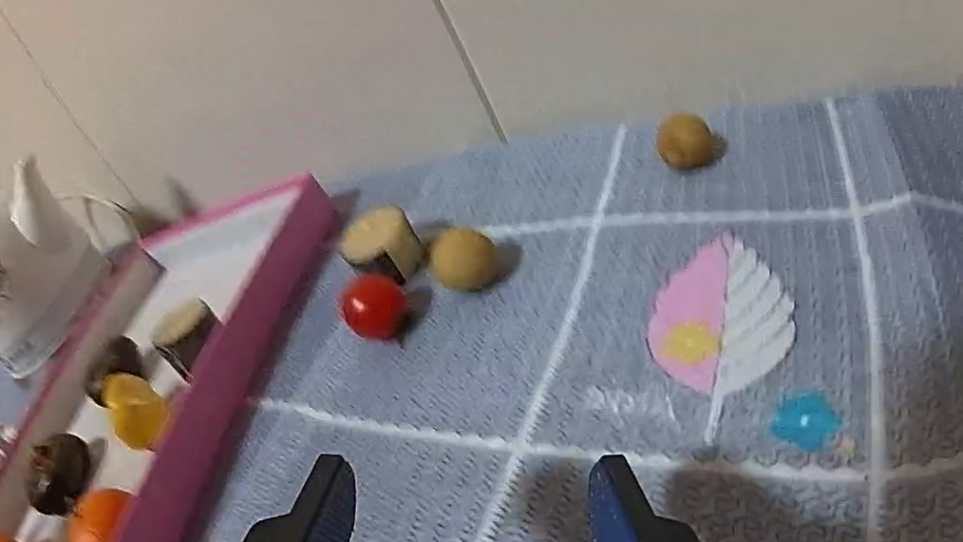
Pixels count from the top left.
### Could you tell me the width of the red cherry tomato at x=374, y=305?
2.7 cm

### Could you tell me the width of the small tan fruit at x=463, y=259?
2.7 cm

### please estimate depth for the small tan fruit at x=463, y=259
22.5 cm

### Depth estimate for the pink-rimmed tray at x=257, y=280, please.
27.6 cm

